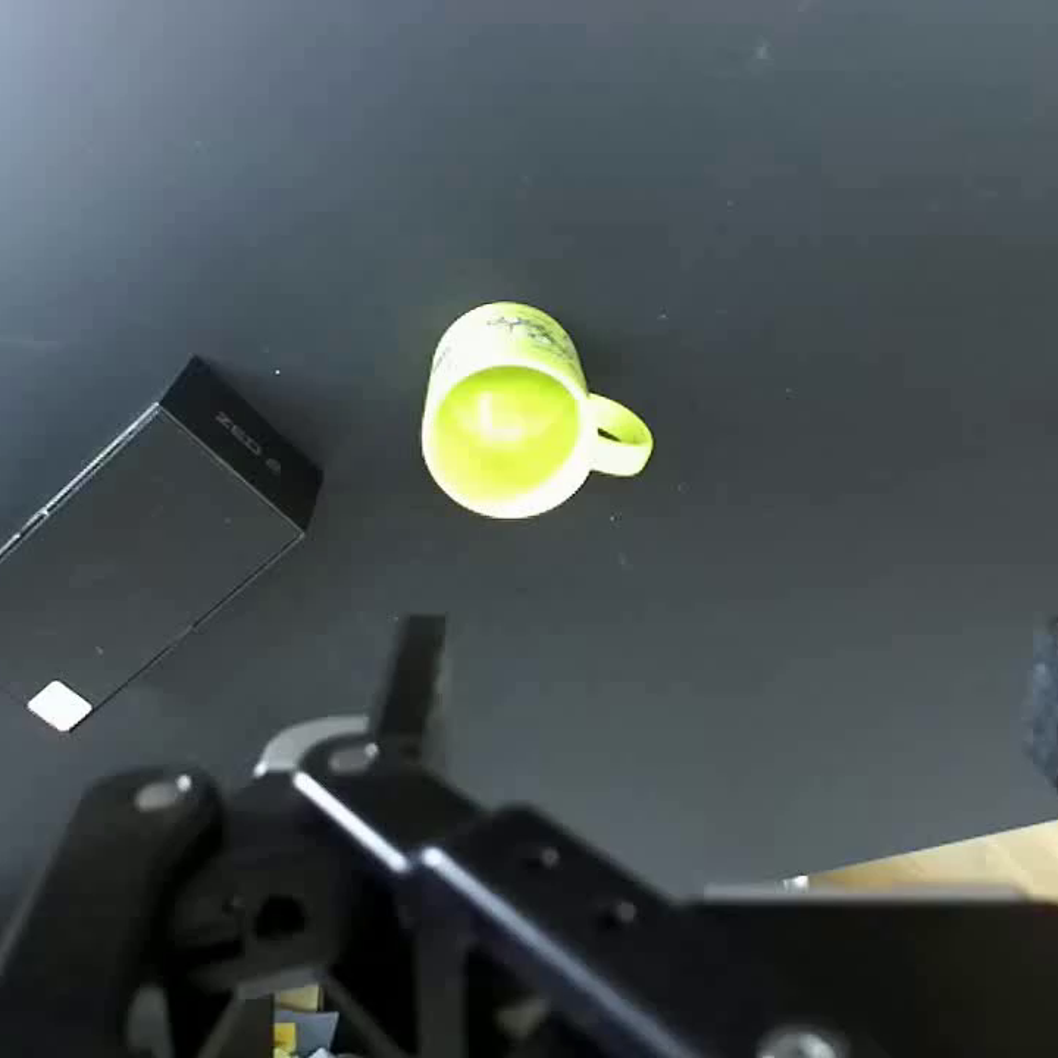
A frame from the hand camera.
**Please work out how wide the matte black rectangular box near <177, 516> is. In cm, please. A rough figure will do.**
around 10 cm

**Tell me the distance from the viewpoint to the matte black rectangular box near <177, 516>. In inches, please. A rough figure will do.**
around 22 in

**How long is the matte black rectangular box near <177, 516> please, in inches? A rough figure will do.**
around 8 in

